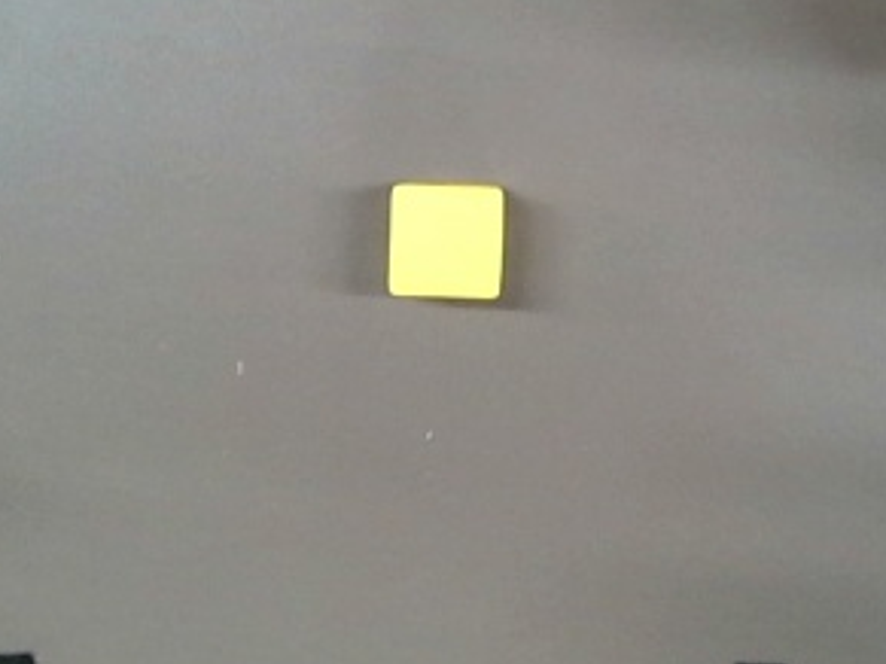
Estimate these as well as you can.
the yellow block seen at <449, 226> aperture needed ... 5.0 cm
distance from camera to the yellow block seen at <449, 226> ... 52.2 cm
